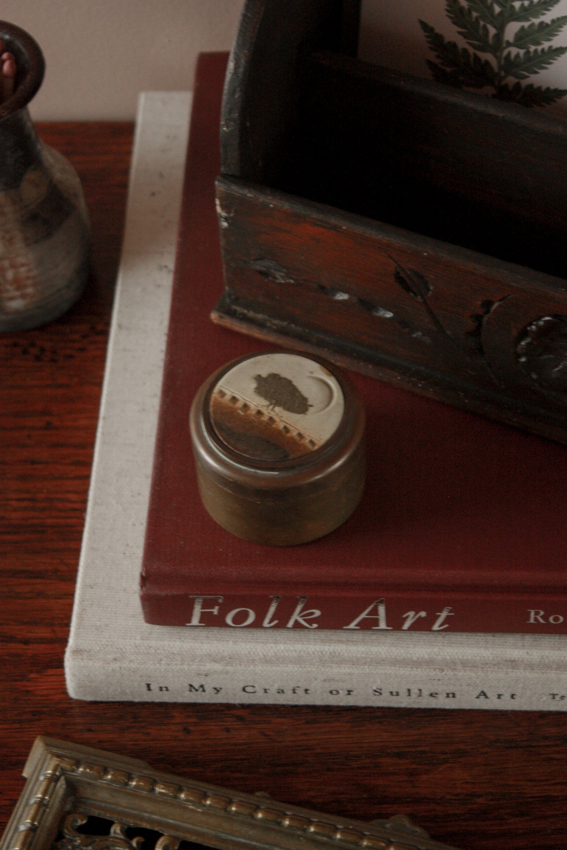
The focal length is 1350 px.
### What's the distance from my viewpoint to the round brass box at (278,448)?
About 41.0 cm from the camera.

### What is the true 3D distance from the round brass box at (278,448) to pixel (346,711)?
They're about 10.8 cm apart.

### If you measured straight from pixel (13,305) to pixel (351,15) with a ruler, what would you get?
About 16.7 cm apart.

